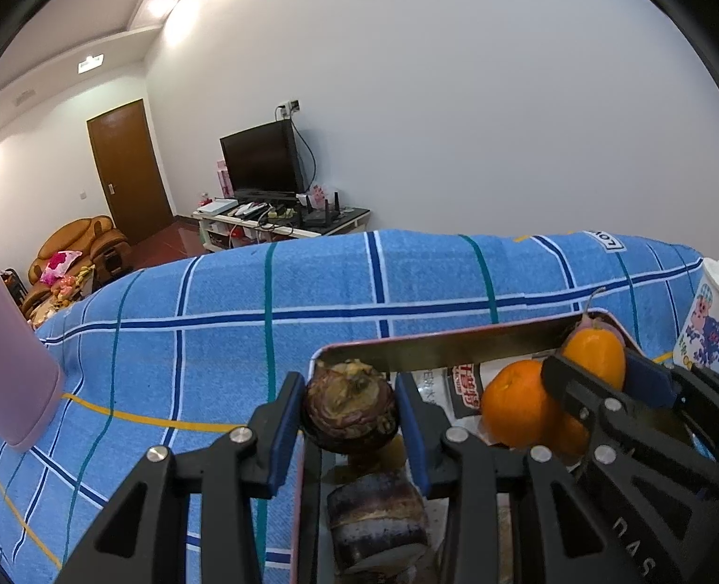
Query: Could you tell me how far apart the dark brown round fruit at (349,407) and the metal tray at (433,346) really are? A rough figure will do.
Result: Going straight from the dark brown round fruit at (349,407) to the metal tray at (433,346) covers 73 mm.
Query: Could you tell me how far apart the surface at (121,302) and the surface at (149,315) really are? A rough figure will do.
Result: Going straight from the surface at (121,302) to the surface at (149,315) covers 47 mm.
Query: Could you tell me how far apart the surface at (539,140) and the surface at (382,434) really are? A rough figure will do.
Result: Going straight from the surface at (539,140) to the surface at (382,434) covers 1144 mm.
